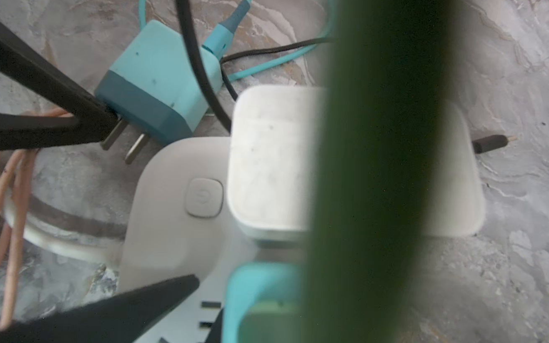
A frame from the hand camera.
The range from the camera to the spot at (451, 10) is 18.9 cm.
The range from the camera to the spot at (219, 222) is 11.2 cm.
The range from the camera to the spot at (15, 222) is 12.4 cm.
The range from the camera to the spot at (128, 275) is 10.6 cm.
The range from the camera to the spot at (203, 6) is 17.5 cm.
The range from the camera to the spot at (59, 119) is 11.3 cm.
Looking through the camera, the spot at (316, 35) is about 17.6 cm away.
